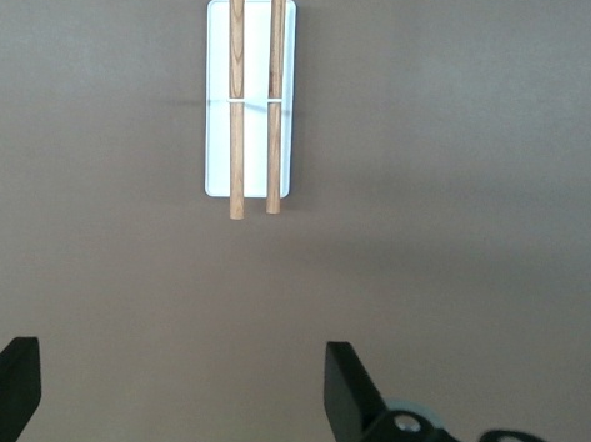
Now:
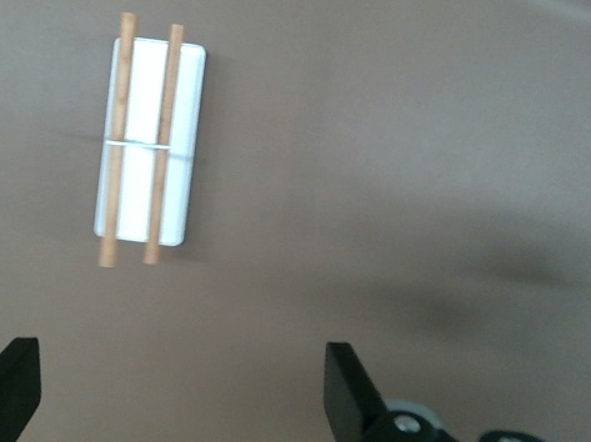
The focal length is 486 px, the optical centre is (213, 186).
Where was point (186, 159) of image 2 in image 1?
[288, 112]
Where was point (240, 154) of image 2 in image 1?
[338, 102]
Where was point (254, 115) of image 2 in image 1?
[349, 62]
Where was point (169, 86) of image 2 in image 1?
[277, 41]
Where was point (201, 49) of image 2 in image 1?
[292, 2]
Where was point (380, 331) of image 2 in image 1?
[490, 261]
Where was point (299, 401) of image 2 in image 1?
[414, 335]
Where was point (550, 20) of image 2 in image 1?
out of view
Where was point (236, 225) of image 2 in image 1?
[340, 172]
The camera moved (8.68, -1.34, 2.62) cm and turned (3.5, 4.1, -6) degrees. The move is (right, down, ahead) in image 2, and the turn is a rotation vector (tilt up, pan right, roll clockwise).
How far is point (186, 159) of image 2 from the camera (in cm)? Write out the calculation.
Match in image 1: (288, 112)
Lens distortion: small
Without the rotation = (288, 112) rotated by (-3.5, -4.1, 6) degrees = (258, 149)
Disparity in x = 258 - 186 = 72 px
Pixels from centre = 258 - 213 = 45 px
Depth = (focal length * move right - pixels from centre * move ahead) / disparity = (486 * 8.68 - 45 * 2.62) / 72 = (4218.48 - 117.9) / 72 = 4100.58 / 72 = 57.0 cm
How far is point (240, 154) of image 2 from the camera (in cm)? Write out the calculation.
Match in image 1: (338, 102)
Lens distortion: small
Without the rotation = (338, 102) rotated by (-3.5, -4.1, 6) degrees = (307, 145)
Disparity in x = 307 - 240 = 67 px
Pixels from centre = 307 - 213 = 94 px
Depth = (focal length * move right - pixels from centre * move ahead) / disparity = (486 * 8.68 - 94 * 2.62) / 67 = (4218.48 - 246.28) / 67 = 3972.2 / 67 = 59.3 cm
